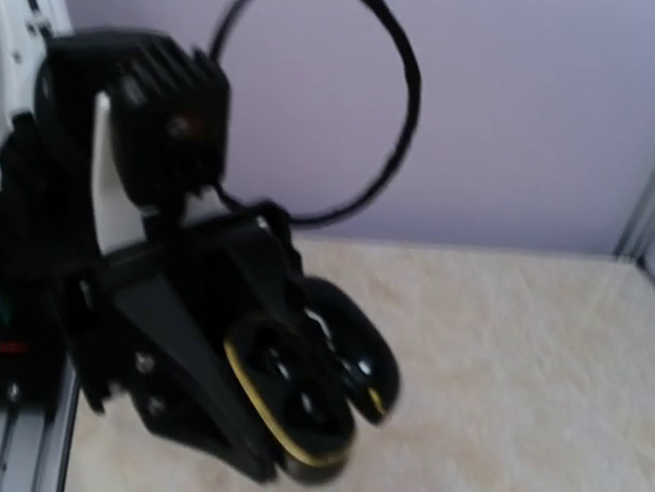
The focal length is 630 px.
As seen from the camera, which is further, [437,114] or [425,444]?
[437,114]

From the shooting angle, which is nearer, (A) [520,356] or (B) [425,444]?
(B) [425,444]

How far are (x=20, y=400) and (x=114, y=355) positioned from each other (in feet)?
0.979

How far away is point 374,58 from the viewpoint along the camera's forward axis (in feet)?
2.242

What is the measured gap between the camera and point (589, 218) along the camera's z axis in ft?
2.878

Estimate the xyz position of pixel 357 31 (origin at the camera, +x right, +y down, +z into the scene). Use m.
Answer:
(0.033, -0.231, 0.662)

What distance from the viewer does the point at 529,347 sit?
2.177ft

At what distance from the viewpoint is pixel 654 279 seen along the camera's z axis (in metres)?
0.866

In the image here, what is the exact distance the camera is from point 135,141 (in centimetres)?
18.3

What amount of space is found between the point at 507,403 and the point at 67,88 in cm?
48.7

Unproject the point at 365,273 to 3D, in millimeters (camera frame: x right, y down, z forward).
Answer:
(44, 31, 717)

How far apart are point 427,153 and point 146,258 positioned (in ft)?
1.920

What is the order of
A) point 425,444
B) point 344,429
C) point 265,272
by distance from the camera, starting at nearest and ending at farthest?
point 344,429 → point 265,272 → point 425,444

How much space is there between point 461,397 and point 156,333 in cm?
43.8

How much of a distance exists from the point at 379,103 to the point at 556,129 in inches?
9.50

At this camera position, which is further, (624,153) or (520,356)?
(624,153)

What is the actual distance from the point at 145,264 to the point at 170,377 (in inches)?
1.63

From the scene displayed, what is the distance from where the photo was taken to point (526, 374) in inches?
24.67

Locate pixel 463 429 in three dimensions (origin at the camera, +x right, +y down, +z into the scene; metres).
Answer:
(0.123, 0.164, 0.551)

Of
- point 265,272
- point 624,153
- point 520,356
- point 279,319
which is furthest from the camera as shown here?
point 624,153

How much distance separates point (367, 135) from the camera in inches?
29.06

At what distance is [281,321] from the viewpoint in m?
0.194

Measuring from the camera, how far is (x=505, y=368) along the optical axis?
627 mm
